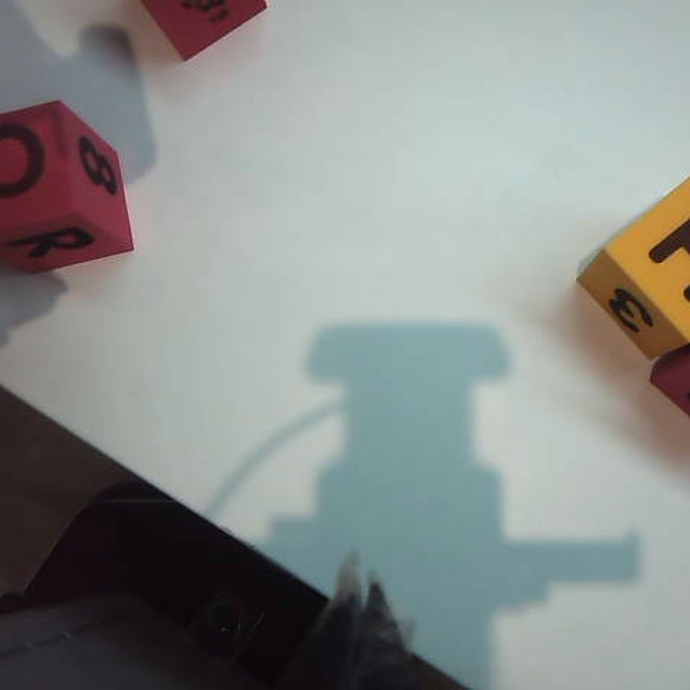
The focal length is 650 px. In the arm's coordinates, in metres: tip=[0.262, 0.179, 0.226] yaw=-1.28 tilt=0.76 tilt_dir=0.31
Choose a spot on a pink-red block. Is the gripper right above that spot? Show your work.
Pink-red block: pixel (39, 193)
Where the gripper would land: (412, 522)
Gap right in the image ≈ -0.151 m
Gap up in the image ≈ 0.127 m
Image right, in the arm's axes = (cos(yaw), sin(yaw)) = (cos(-1.28), sin(-1.28)) = (0.287, -0.958)
Image up, in the arm's axes = (-sin(yaw), cos(yaw)) = (0.958, 0.287)
Move = gap right · image right + gap up · image up = -0.151 · (0.287, -0.958) + 0.127 · (0.958, 0.287) = (0.078, 0.181) m
New position = tip + move = (0.262, 0.179) + (0.078, 0.181) = (0.340, 0.360) m
Length of the move = √(0.078² + 0.181²) = 0.197 m
Lined up (within 0.02 m)? 0.197 ≥ 0.02, so no
